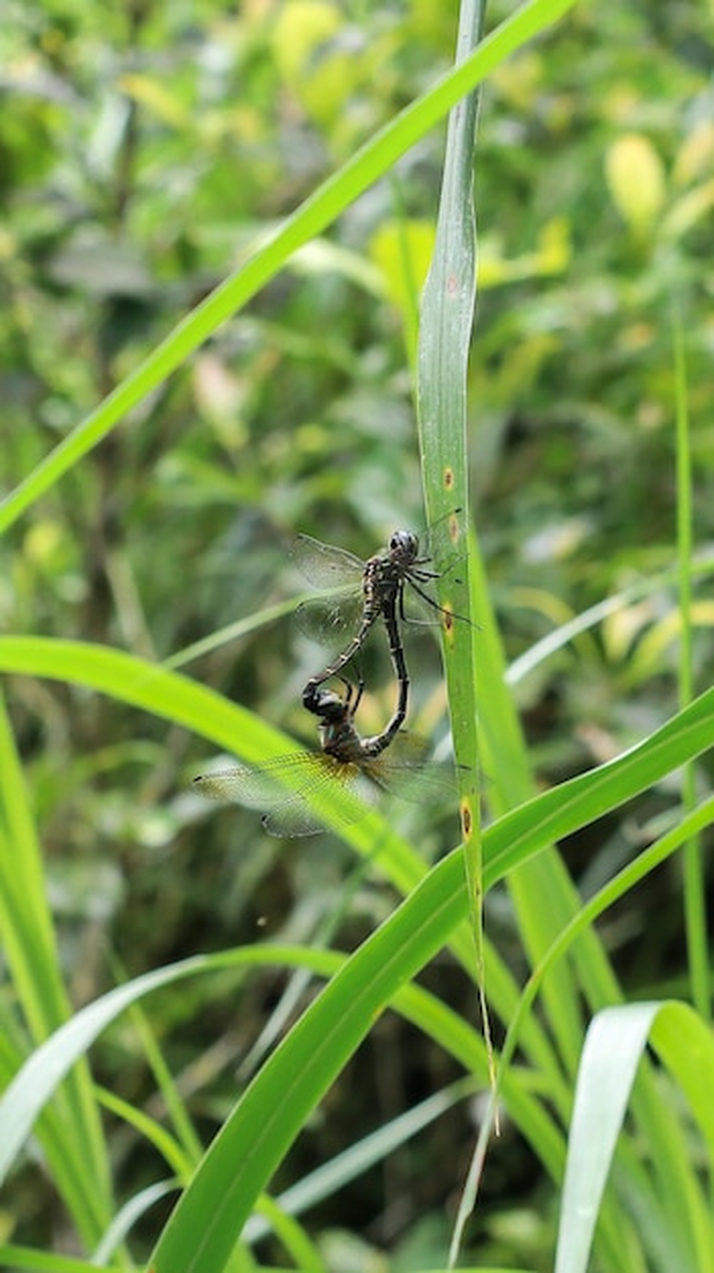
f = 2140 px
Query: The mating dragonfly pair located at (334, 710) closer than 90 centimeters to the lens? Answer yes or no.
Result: Yes
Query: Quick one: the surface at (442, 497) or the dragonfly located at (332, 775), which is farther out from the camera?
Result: The dragonfly located at (332, 775)
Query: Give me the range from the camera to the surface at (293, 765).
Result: Approx. 42.7 centimeters
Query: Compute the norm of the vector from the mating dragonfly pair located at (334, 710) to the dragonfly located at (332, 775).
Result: Approx. 1.5 centimeters
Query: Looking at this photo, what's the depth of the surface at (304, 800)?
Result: Approx. 43.1 centimeters
